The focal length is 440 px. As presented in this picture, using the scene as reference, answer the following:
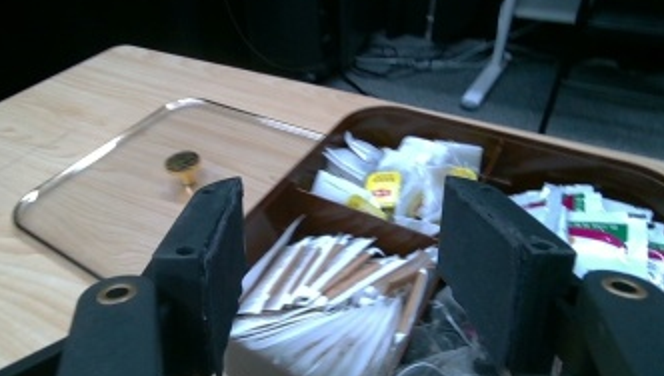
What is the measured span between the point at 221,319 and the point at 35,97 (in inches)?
25.11

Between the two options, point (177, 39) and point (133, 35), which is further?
point (177, 39)

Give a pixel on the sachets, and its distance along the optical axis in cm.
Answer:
(395, 173), 34.5 cm

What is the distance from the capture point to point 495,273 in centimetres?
8.0

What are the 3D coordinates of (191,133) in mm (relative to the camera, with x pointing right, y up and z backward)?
(-161, 63, -486)

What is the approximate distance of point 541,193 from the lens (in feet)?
1.067

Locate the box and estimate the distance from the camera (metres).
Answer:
(389, 119), 0.394 metres

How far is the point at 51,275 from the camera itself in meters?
0.334

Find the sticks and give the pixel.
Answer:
(335, 279)

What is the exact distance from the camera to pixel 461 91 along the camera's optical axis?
1851 mm

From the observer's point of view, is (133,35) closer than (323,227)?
No

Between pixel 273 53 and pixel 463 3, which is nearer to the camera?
pixel 273 53

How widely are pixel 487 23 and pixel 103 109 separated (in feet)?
6.839

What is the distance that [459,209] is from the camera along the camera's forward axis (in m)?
0.094

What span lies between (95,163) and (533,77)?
75.27 inches

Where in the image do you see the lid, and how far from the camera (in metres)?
[125, 189], 0.413 metres

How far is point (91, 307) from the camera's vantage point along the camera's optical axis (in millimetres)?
60

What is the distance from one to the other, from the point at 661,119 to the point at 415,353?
6.063 ft

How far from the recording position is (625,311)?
2.45 inches

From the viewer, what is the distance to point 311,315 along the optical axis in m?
0.254

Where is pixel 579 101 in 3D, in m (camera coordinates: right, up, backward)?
(0.969, 0.343, -1.750)
